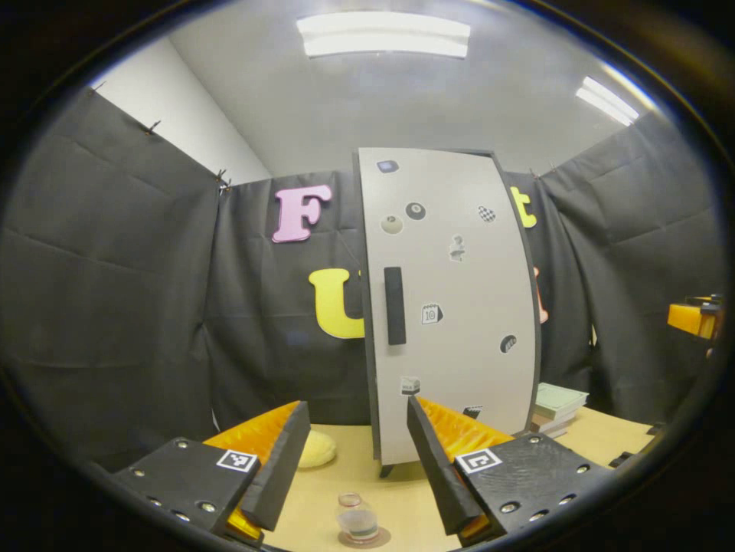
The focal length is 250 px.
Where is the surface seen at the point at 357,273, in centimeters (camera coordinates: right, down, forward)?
(-4.4, -1.3, 102.3)

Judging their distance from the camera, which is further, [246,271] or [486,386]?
[246,271]

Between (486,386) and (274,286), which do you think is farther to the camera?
(274,286)

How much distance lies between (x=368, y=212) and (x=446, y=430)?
1.774ft

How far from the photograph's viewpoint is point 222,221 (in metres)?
1.10

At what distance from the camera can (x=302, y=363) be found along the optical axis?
0.94 meters

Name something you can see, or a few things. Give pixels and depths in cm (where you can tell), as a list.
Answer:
- table [399, 490]
- coaster [380, 538]
- cabinet door [452, 306]: 51.1 cm

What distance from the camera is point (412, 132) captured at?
2.03 m

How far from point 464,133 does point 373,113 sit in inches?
37.49

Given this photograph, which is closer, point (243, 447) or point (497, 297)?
point (243, 447)

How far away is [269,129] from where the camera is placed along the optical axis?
1.88 metres

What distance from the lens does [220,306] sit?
3.186 feet

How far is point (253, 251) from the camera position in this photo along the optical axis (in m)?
1.07

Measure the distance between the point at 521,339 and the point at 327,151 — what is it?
8.807 ft

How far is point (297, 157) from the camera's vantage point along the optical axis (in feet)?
7.93

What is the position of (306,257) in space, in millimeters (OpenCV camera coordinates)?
(-276, -97, 1069)

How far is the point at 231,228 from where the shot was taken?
1101 millimetres

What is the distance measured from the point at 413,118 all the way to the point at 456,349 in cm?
234.1
